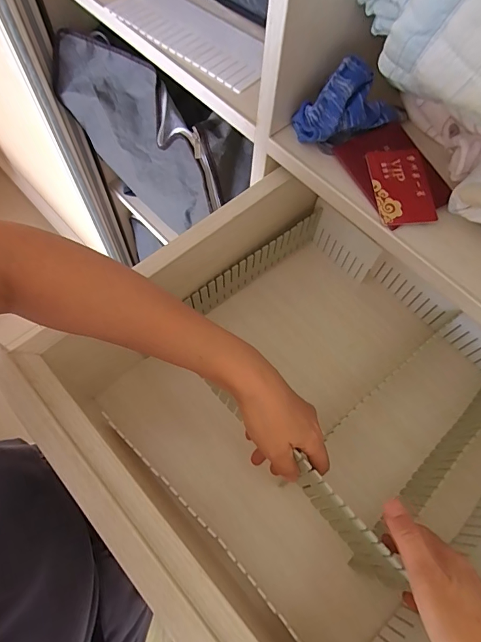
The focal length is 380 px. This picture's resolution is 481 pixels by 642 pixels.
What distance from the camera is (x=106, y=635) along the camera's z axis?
1.098 feet

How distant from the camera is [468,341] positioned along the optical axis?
50.6 centimetres

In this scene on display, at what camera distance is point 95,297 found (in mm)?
261

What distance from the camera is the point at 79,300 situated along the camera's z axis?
263 mm

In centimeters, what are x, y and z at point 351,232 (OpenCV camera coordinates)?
(15.0, -11.9, 51.6)

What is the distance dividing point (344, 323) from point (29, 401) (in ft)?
1.316

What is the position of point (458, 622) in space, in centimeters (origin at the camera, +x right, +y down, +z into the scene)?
(13.7, 19.0, 24.1)

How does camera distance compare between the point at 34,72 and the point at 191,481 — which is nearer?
the point at 191,481

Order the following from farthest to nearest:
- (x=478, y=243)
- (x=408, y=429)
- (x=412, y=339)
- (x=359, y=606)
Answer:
(x=412, y=339) → (x=408, y=429) → (x=359, y=606) → (x=478, y=243)

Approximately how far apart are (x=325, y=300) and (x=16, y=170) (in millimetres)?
1543

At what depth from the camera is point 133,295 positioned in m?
0.267

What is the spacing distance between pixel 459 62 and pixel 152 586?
1.267 feet

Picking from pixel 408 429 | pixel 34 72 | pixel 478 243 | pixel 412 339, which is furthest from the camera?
pixel 34 72

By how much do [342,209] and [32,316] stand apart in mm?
293

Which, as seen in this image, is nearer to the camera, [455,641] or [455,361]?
[455,641]

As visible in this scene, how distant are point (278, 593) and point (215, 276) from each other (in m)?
0.363

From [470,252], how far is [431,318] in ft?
0.626

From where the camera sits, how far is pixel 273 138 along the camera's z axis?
409 mm

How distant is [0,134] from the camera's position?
4.464 ft

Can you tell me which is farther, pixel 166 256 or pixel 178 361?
pixel 166 256

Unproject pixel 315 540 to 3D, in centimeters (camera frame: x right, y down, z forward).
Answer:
(8.4, 24.7, 43.2)

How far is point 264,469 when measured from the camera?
1.484 feet

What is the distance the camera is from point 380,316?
0.543 m
